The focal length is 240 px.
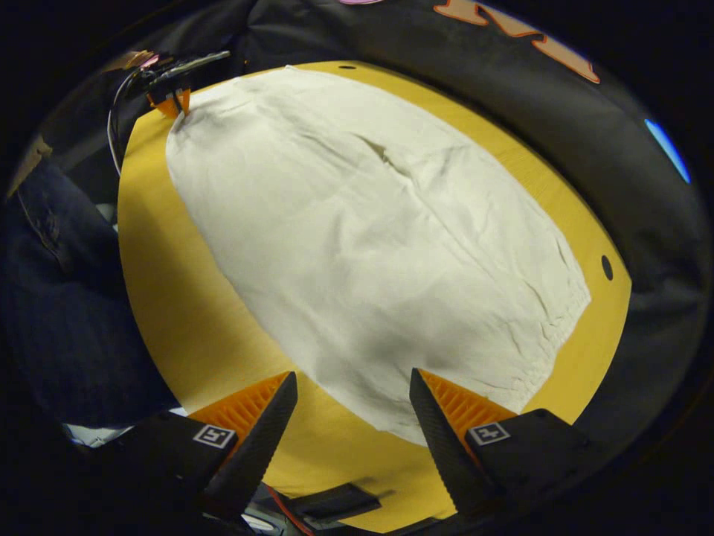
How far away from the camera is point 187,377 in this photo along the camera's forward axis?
0.17m

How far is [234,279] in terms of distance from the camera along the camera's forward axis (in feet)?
0.68

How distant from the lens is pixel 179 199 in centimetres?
23.7

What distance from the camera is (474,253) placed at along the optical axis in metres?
0.23

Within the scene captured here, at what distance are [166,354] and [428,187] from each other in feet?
1.20

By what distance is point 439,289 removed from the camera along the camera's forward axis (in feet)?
0.71

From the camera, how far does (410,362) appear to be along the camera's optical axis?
0.644 feet

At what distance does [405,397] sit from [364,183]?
0.25 metres

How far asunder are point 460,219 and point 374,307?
0.15 m

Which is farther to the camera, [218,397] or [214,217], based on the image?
[214,217]

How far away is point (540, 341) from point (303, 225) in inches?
12.14

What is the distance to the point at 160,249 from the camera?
21.1cm

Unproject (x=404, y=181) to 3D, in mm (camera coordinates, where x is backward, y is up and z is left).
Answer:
(-262, 116, -57)

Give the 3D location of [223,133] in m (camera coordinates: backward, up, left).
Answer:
(-0.277, 0.246, 0.210)

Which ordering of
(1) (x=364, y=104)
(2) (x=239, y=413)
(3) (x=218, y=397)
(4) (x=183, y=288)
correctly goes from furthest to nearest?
(1) (x=364, y=104) → (4) (x=183, y=288) → (3) (x=218, y=397) → (2) (x=239, y=413)

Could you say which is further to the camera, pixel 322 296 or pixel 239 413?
pixel 322 296

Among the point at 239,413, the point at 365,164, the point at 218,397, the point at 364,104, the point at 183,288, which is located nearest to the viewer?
the point at 239,413

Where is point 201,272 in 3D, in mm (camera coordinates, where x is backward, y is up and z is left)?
(-208, -5, 160)

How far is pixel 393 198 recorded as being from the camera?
249 millimetres

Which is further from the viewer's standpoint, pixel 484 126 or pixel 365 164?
pixel 484 126

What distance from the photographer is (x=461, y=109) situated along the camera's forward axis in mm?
389

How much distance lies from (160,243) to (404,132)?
380mm

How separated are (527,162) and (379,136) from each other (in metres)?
0.31
